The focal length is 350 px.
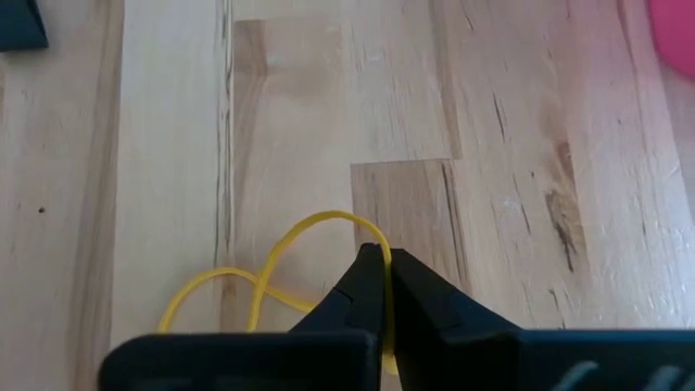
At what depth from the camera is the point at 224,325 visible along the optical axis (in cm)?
12.4

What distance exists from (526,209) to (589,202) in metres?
0.026

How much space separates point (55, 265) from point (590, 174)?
203 mm

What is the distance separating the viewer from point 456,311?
0.065m

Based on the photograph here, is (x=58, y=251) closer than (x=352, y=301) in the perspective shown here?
No

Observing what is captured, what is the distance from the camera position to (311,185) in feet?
0.438

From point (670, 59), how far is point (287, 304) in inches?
7.27

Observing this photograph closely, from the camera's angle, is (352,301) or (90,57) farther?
(90,57)

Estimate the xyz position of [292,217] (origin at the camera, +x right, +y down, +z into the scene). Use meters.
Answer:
(-0.022, 0.008, 0.131)

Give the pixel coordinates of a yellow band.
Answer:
[272,260]

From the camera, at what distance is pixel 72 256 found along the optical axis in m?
0.126

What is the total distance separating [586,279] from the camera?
13.1cm

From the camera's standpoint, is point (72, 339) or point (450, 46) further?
point (450, 46)

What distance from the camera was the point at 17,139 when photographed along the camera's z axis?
13.2cm

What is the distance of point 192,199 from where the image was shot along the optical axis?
131 millimetres

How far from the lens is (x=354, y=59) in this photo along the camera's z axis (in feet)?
0.469

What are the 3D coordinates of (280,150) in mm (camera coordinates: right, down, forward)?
(-28, -18, 135)

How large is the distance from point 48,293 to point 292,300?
86 millimetres
